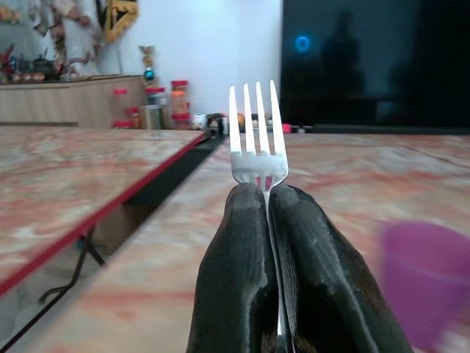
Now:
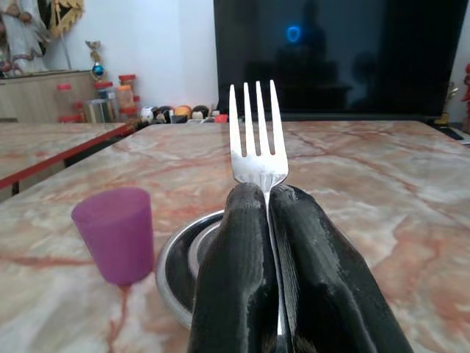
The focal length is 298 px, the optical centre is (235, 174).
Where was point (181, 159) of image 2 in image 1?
[313, 175]
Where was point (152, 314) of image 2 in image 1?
out of view
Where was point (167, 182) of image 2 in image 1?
[329, 203]
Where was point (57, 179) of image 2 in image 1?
[190, 195]
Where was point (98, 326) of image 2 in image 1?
out of view
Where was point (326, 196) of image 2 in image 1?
out of view
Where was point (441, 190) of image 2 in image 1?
out of view
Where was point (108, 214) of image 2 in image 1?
[423, 259]
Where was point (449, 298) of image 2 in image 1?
out of view
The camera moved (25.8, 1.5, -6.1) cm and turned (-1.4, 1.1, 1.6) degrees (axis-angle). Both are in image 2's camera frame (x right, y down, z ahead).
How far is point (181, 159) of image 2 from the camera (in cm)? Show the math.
Match in image 1: (313, 175)
Lens distortion: small
Without the rotation = (313, 175) rotated by (1.4, -1.1, -1.6) degrees = (307, 166)
Parallax in x = 307 − 181 = 126 px
Pixels from centre = 307 − 235 = 72 px
Depth = (focal length × move right − pixels from centre × move ahead) / parallax = (298 × 25.8 − 72 × (-6.1)) / 126 = (7688.4 − (-439.2)) / 126 = 8127.6 / 126 = 64.5 cm
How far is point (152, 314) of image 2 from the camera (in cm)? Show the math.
Match in image 1: out of view, so can't triangulate
Depth by eye ≈ 25.5 cm
